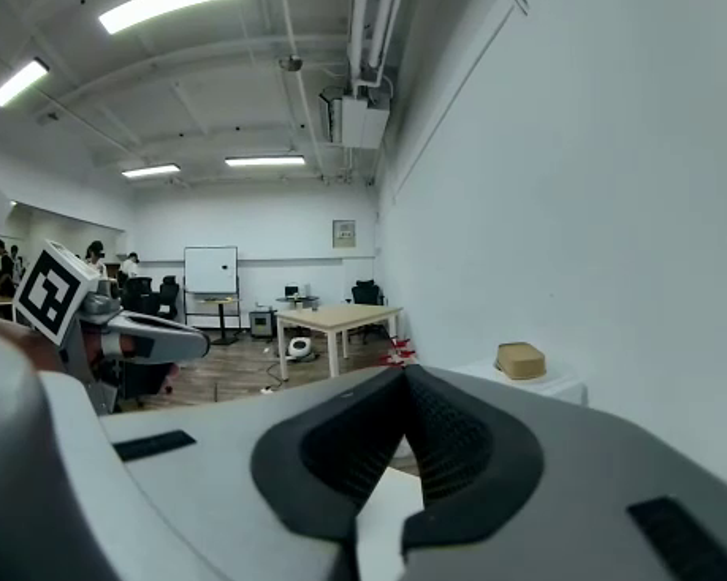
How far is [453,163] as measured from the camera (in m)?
1.180

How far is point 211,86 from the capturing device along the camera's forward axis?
219.6 centimetres

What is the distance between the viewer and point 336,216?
15.808ft

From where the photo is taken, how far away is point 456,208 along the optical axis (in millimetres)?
1199

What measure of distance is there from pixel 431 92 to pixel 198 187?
515.8 cm

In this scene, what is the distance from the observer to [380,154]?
3540 mm

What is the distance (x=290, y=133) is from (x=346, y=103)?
1.791 m

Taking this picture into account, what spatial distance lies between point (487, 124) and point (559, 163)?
0.485 meters

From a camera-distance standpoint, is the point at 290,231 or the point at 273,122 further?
the point at 290,231

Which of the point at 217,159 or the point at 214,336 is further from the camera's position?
the point at 214,336

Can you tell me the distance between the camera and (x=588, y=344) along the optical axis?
466mm

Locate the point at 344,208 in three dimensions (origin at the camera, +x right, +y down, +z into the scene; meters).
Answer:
(-0.429, -1.688, 4.807)

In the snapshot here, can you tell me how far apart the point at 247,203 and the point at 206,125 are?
1.789 metres

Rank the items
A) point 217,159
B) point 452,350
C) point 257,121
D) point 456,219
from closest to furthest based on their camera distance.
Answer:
1. point 456,219
2. point 452,350
3. point 257,121
4. point 217,159

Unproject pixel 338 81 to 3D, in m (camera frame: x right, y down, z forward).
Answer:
(-0.415, -2.452, 2.234)

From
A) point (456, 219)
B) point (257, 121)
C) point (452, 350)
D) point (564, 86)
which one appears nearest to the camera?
point (564, 86)

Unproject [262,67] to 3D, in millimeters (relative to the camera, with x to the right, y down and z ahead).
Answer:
(-1228, -2298, 1868)

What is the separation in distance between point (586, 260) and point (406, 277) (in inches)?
83.90

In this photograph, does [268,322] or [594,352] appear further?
[268,322]

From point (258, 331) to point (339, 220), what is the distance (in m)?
2.702

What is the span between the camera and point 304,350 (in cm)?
331.3

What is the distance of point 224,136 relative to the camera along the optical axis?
335.0 cm

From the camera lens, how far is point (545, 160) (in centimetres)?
52.2
